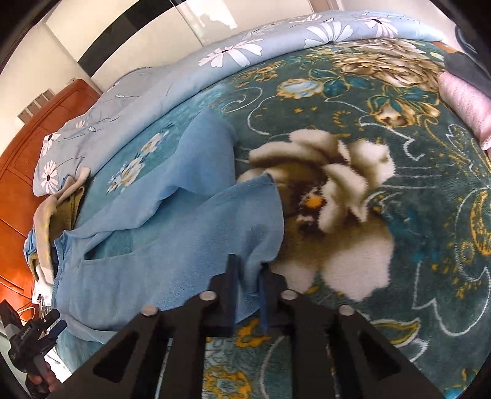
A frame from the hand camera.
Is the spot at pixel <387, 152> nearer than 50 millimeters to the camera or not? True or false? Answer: False
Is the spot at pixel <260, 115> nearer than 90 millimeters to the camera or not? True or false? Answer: False
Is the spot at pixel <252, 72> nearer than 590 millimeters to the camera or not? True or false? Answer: True
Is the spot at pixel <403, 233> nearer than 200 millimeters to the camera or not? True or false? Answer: True
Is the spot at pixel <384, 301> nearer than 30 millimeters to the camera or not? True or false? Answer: False
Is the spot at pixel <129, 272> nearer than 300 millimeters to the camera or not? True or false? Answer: True
